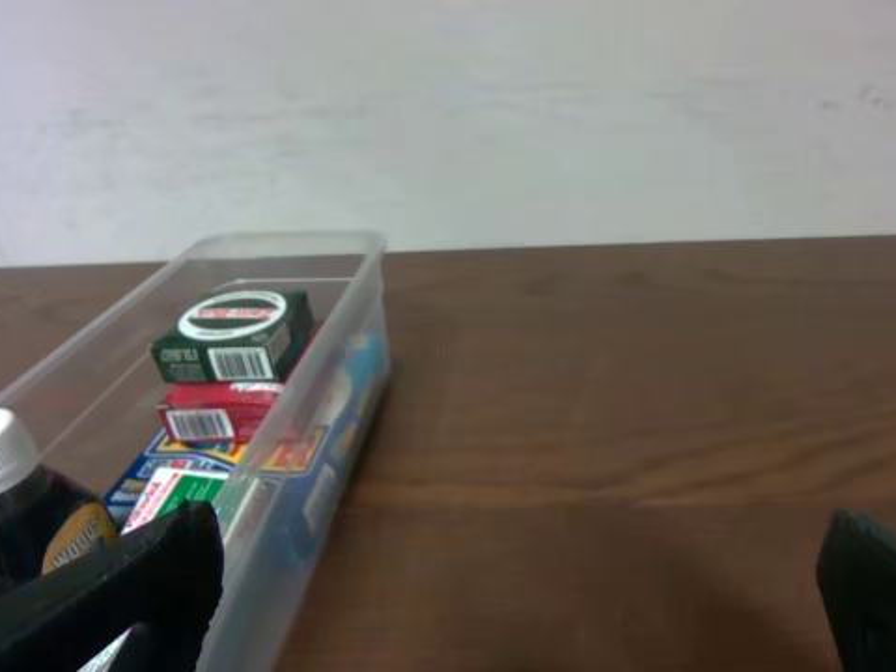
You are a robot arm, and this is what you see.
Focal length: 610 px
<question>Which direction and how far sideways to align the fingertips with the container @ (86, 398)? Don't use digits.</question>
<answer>Left: twenty-two centimetres</answer>
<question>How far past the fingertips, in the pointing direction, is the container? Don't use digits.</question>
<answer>Nineteen centimetres</answer>
